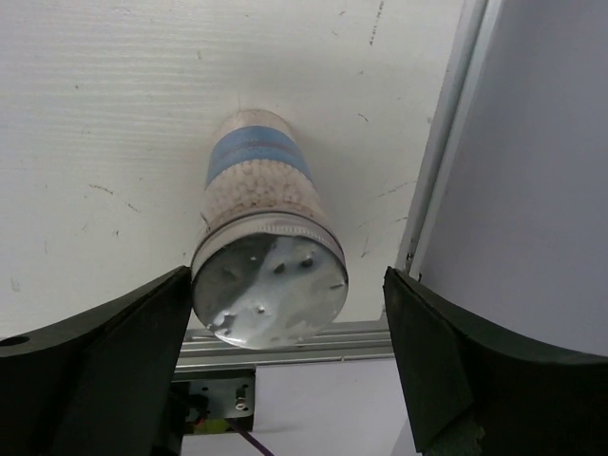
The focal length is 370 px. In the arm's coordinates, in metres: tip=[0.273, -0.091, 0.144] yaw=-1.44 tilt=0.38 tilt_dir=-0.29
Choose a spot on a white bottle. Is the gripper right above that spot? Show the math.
White bottle: at (258, 203)
Going straight down, the gripper lands at: (288, 275)
Offset right in the picture ≈ -0.010 m
Offset up in the picture ≈ 0.029 m
Picture right, in the arm's axes = (cos(yaw), sin(yaw)) = (cos(-1.44), sin(-1.44)) = (0.130, -0.991)
Picture up, in the arm's axes = (-sin(yaw), cos(yaw)) = (0.991, 0.130)
Move = offset right × picture right + offset up × picture up = -0.010 × (0.130, -0.991) + 0.029 × (0.991, 0.130) = (0.027, 0.014) m
New position = tip + move = (0.273, -0.091) + (0.027, 0.014) = (0.300, -0.077) m
Length of the move = √(0.027² + 0.014²) = 0.030 m
Lined up (within 0.02 m)? 0.030 ≥ 0.02, so no
